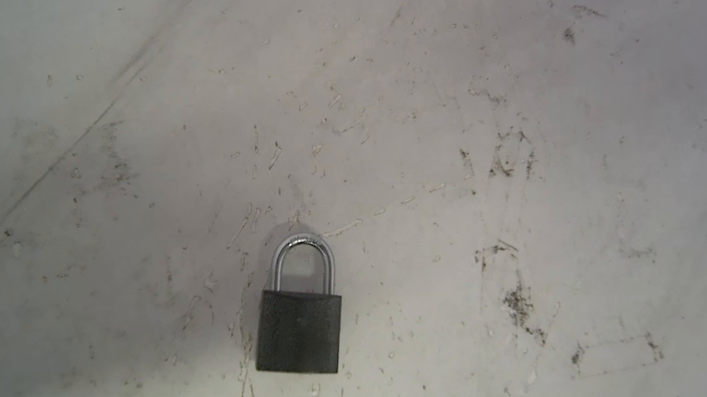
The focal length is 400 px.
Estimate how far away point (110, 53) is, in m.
0.170
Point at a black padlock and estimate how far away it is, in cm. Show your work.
Position in the image: (300, 318)
Edges: (261, 300), (340, 305)
Span in pixels = sqrt((340 - 261)**2 + (305 - 300)**2) = 79 px
Physical span ~ 3.1 cm
Distance from the camera = focal length * physical span / span in pixels = 400 * 3.1 / 79 = 15.7 cm
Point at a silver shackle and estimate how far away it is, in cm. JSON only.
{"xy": [303, 238], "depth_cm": 16.7}
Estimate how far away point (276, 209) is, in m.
0.173
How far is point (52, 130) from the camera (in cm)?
16.1
